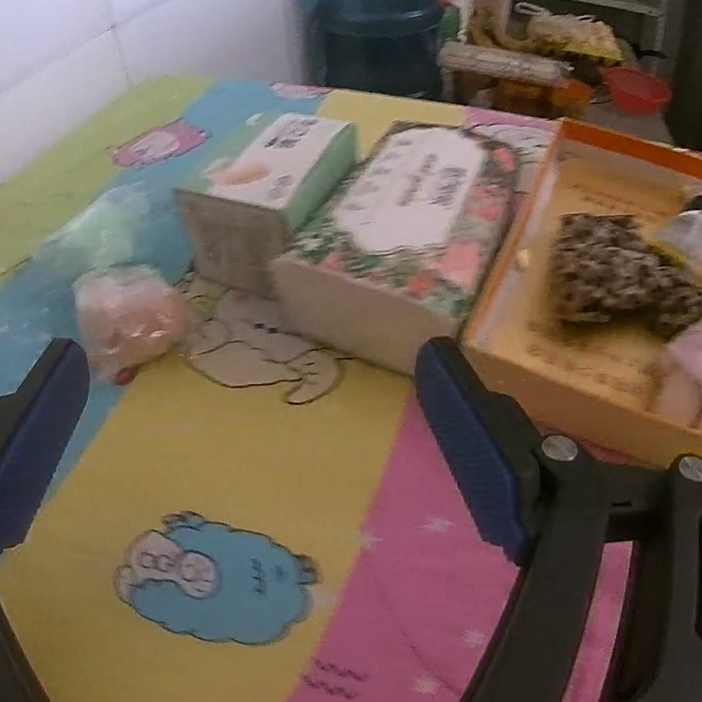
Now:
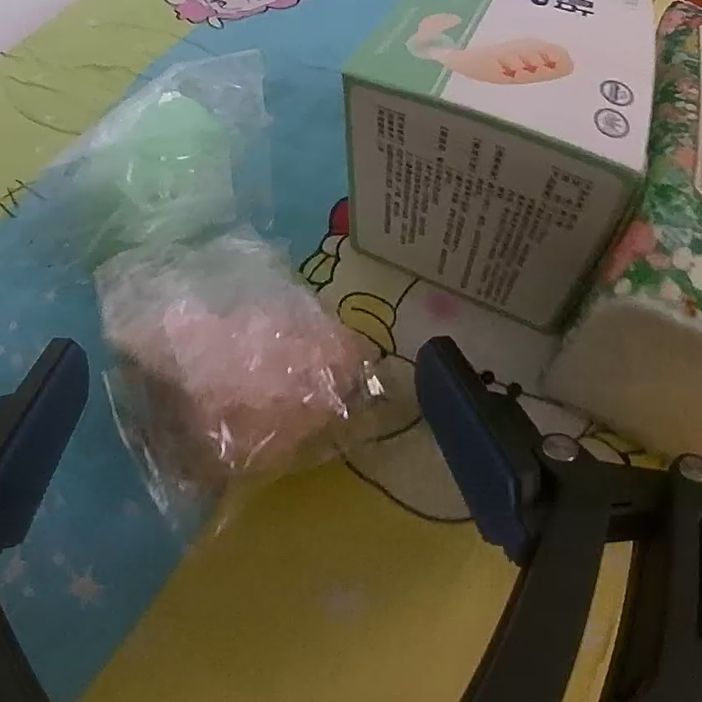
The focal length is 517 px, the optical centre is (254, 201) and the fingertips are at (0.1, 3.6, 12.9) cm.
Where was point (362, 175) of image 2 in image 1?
[191, 235]
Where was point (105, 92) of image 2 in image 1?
[71, 209]
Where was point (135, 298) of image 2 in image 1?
[89, 287]
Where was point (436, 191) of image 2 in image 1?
[218, 236]
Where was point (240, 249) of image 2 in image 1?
[139, 269]
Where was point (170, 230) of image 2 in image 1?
[106, 264]
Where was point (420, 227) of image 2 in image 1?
[218, 256]
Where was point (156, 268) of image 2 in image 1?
[99, 276]
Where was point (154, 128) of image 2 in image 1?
[99, 220]
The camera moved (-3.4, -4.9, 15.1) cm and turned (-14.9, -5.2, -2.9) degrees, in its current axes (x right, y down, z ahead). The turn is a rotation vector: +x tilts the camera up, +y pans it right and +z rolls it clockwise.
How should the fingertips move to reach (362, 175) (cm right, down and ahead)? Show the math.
In image 1: (191, 235)
Lens distortion: small
Corrected for the turn = (191, 235) rotated by (14.9, 5.2, 2.9) degrees = (240, 97)
Disparity in x = 240 - 362 = -122 px
Pixels from centre = 240 - 254 = -14 px
Depth = (focal length × move right - pixels from centre × move ahead) / disparity = (517 × (-3.4) - (-14) × 15.1) / (-122) = (-1757.8 - (-211.4)) / (-122) = -1546.4 / (-122) = 12.7 cm
Right of the camera = (x - centre x) × depth / focal length = (362 - 254) × 12.7 / 517 = 2.7 cm
Down from the camera = (y - centre y) × depth / focal length = (175 - 201) × 12.7 / 517 = -0.6 cm
From the fingertips = (right, down, depth) - fingertips = (2.7, -0.6, 12.7) - (0.1, 3.6, 12.9) = (2.6, -4.2, -0.2) cm
Between the fingers? no
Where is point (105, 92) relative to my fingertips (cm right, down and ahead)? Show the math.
In image 1: (71, 209)
Lens distortion: too large to triangulate
Depth by eye ≈ 23.0 cm
Right of the camera ≈ -7.0 cm
Down from the camera ≈ -5.1 cm
From the fingertips = (right, down, depth) - fingertips = (-7.0, -5.1, 23.0) - (0.1, 3.6, 12.9) = (-7.1, -8.7, 10.1) cm
Between the fingers? no
